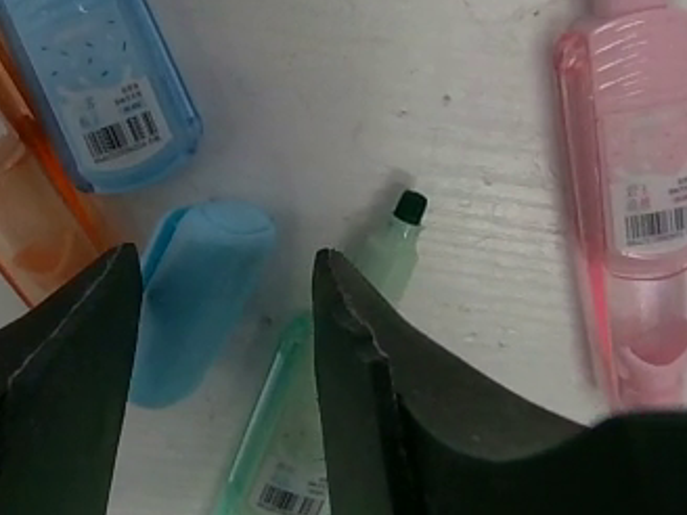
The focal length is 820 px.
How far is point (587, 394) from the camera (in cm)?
17.6
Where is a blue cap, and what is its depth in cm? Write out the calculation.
Location: (210, 250)
Endpoints: (137, 402), (232, 202)
Apparent size = √((232 - 137)² + (402 - 202)²) = 221 px
True size ≈ 4.4 cm
Distance from the camera = focal length × true size / apparent size = 820 × 4.4 / 221 = 16.3 cm
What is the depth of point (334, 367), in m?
0.114
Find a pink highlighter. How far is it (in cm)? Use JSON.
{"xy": [633, 63], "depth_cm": 14.2}
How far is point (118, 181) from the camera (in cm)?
15.0
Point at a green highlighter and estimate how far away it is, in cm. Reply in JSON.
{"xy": [271, 513], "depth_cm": 17.5}
